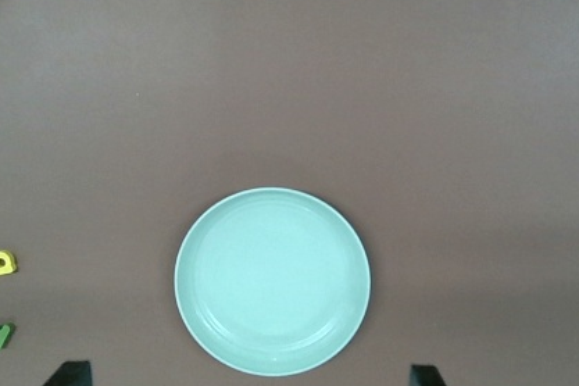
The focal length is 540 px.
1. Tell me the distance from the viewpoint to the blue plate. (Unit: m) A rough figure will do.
The z-distance from the camera to the blue plate is 0.56 m.
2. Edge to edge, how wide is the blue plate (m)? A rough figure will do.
In reality, the blue plate is 0.20 m wide.
